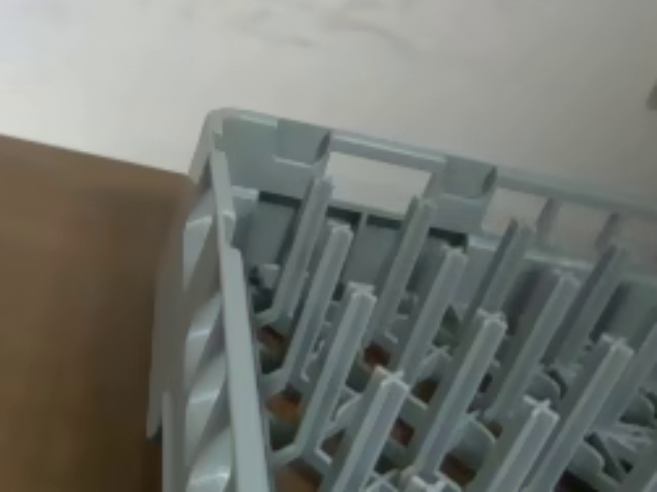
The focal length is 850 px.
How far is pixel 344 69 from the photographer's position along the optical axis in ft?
1.97

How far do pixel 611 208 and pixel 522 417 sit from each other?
0.813 ft

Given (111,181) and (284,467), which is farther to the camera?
(111,181)

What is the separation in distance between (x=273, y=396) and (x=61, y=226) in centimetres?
18.2

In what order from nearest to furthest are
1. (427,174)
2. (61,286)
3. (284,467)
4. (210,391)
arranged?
(210,391), (284,467), (61,286), (427,174)

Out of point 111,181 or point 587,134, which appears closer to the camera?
point 111,181

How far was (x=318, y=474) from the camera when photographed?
363 mm

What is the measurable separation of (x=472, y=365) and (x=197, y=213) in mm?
132

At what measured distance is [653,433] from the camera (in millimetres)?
468

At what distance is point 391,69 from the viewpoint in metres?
0.61

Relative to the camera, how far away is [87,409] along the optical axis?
36.4 cm

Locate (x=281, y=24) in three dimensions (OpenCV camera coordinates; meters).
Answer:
(-0.034, -0.149, 0.581)

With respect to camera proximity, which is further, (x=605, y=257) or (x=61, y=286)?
(x=605, y=257)

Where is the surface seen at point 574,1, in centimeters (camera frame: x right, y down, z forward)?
(15.7, -16.1, 60.3)

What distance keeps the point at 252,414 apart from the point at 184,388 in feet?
0.20

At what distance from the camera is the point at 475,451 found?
1.330 feet

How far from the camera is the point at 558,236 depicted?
527 mm

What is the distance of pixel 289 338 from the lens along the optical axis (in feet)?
1.47

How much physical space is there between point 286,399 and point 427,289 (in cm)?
11.4

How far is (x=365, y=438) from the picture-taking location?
11.55 inches

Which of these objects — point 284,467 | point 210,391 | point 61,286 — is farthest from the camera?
point 61,286

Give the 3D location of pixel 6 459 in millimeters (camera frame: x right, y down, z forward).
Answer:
(-128, 86, 320)

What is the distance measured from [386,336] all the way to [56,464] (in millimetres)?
203
